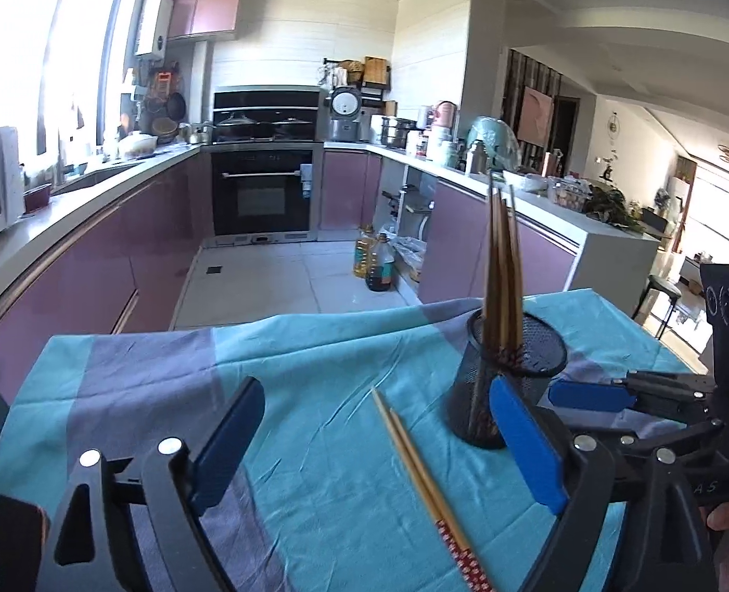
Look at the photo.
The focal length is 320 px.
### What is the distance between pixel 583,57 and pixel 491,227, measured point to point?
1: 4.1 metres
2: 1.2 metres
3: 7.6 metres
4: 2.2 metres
1: 4.1 metres

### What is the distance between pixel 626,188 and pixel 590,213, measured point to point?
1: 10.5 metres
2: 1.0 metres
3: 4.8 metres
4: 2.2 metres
3: 4.8 metres

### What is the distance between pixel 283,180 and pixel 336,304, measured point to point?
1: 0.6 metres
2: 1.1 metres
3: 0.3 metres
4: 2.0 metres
2: 1.1 metres

